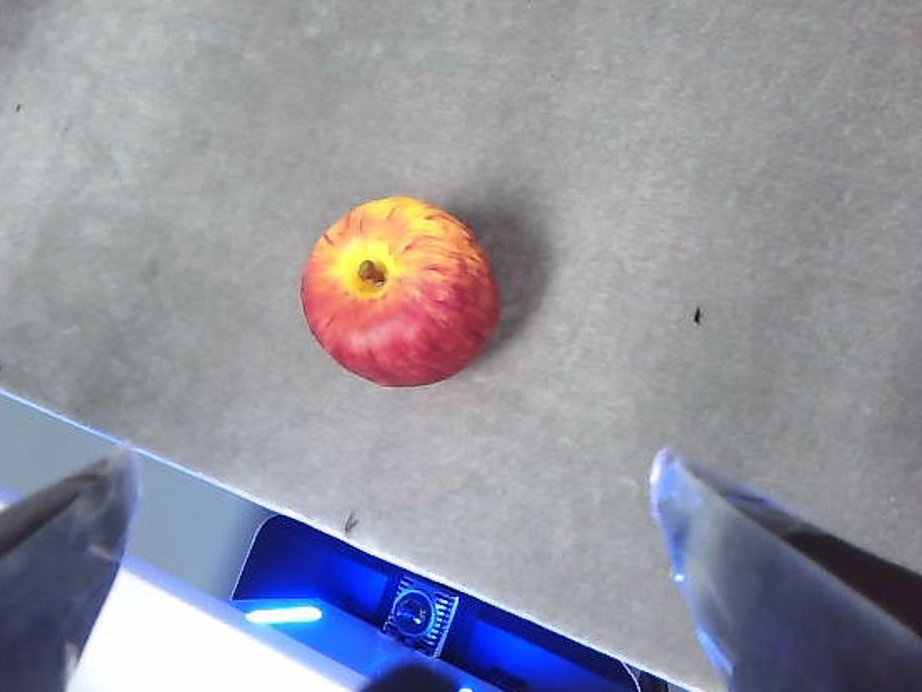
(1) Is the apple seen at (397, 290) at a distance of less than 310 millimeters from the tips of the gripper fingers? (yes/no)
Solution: Yes.
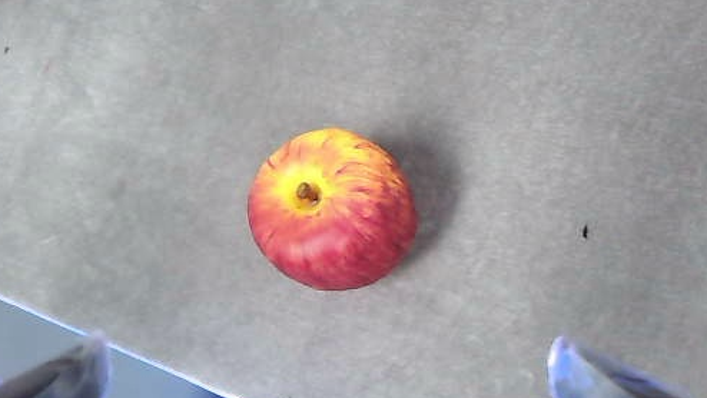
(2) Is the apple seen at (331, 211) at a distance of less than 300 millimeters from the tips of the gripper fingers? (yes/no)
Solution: Yes.
